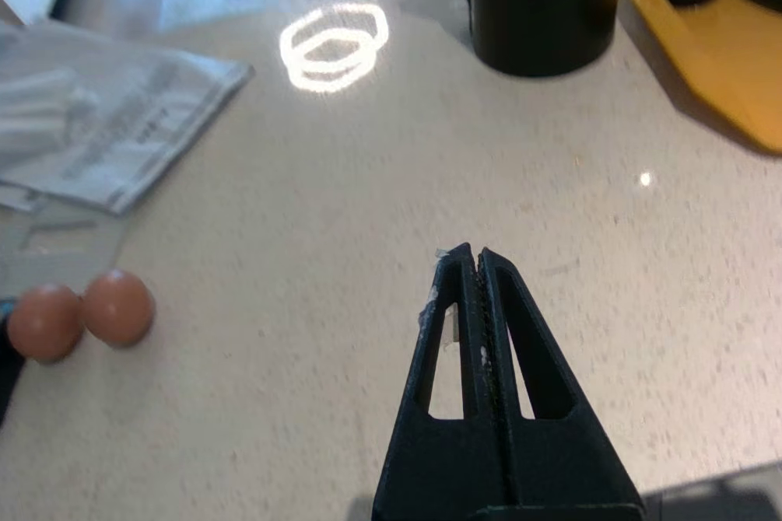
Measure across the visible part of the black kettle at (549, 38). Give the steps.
Actual span ≈ 12.3 cm
Edge pixels: (472, 38), (611, 38)
Apparent span = 611 - 472 = 139 px
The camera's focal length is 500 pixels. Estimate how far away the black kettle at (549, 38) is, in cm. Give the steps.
Depth = focal length · actual span / apparent span = 500 · 12.3 / 139 = 44.2 cm
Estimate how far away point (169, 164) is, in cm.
47.3
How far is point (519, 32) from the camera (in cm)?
42.2
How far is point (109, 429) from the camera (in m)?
0.34
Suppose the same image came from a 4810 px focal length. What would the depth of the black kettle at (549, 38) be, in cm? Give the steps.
Depth = focal length · actual span / apparent span = 4810 · 12.3 / 139 = 425.6 cm
